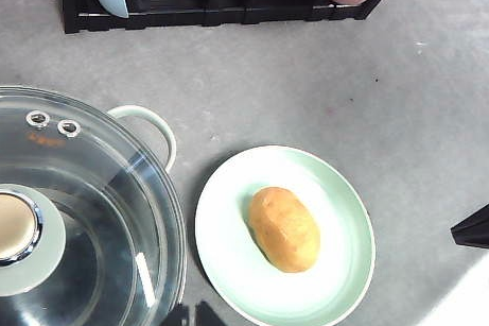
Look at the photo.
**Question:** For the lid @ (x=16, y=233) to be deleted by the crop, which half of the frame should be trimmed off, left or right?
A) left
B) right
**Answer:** A

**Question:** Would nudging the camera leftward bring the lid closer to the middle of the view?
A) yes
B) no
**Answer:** A

